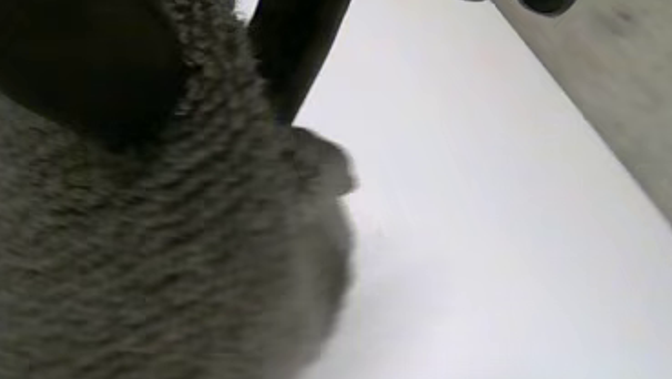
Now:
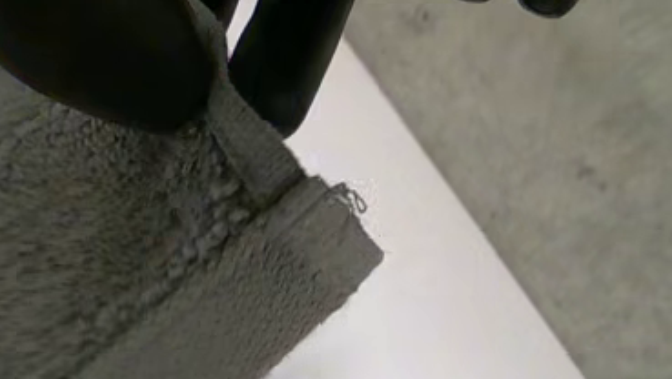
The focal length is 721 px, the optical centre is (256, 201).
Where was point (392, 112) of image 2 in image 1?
[585, 122]
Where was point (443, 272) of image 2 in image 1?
[663, 311]
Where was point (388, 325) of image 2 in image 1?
out of view
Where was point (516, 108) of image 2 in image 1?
out of view
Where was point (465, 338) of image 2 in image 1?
out of view
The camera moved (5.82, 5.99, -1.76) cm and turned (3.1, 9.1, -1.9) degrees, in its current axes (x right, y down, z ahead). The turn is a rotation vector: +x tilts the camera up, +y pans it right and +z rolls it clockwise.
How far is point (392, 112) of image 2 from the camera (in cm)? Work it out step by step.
In image 1: (585, 122)
Lens distortion: small
Without the rotation = (585, 122) rotated by (-3.1, -9.1, 1.9) degrees = (456, 173)
Shift in x = 456 − 392 = 64 px
Pixels from centre = 456 − 256 = 200 px
Depth = (focal length × move right − pixels from centre × move ahead) ÷ shift = (721 × 5.82 − 200 × (-1.76)) ÷ 64 = (4196.22 − (-352)) ÷ 64 = 4548.22 ÷ 64 = 71.1 cm
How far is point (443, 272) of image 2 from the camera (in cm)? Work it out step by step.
In image 1: (663, 311)
Lens distortion: small
Without the rotation = (663, 311) rotated by (-3.1, -9.1, 1.9) degrees = (522, 353)
Shift in y = 353 − 272 = 81 px
Pixels from centre = 353 − 201 = 152 px
Depth = (focal length × move down − pixels from centre × move ahead) ÷ shift = (721 × 5.99 − 152 × (-1.76)) ÷ 81 = (4318.79 − (-267.52)) ÷ 81 = 4586.31 ÷ 81 = 56.6 cm
